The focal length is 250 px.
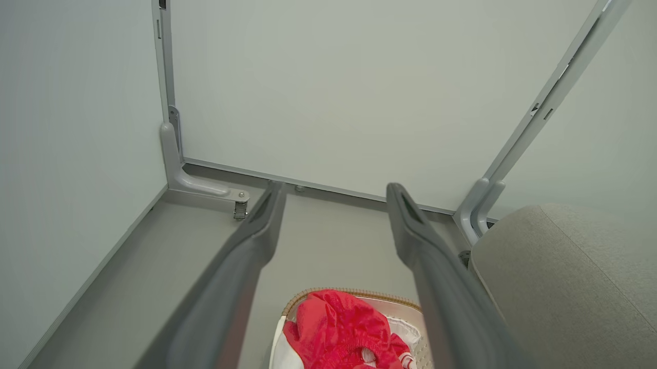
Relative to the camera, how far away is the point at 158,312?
0.478m

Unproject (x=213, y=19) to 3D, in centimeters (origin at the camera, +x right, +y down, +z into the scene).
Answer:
(-25.8, -35.3, 54.6)

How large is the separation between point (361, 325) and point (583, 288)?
0.390 meters

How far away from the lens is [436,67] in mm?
617

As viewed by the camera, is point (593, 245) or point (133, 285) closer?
point (593, 245)

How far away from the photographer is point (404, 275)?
698 mm

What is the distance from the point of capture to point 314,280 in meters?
0.622

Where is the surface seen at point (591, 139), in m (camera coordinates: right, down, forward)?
(0.810, -0.116, 0.735)

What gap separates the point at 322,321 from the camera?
1.225ft

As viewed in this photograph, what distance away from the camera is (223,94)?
64.2cm

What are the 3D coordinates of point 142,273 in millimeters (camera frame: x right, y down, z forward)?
(-408, 213, 531)

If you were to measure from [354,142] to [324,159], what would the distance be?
0.106 meters

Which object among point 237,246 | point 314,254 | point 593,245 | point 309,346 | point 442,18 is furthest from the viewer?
point 314,254

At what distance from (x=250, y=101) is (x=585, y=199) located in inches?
47.19

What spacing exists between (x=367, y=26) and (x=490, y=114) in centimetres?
42.1

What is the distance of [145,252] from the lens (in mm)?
568

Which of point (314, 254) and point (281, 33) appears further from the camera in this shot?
point (314, 254)

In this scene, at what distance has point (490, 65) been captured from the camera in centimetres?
61.6

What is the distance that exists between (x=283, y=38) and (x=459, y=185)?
69.3 centimetres

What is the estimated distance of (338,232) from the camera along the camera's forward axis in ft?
2.525

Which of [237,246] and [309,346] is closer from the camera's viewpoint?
[237,246]

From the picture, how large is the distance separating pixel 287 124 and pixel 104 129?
0.399 metres

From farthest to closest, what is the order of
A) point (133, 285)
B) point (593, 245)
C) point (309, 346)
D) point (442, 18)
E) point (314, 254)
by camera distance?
point (314, 254)
point (442, 18)
point (133, 285)
point (593, 245)
point (309, 346)
